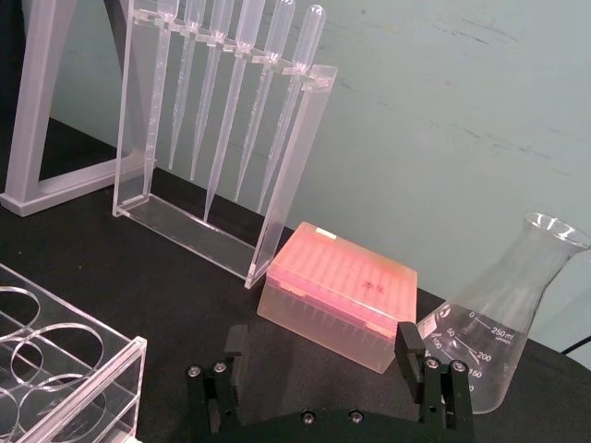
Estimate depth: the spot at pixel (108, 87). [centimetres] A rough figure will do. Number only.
81
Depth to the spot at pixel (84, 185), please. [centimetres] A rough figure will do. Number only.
36
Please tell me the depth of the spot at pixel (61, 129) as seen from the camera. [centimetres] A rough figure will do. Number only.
48
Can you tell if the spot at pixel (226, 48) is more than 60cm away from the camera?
No
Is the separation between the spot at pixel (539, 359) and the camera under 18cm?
No
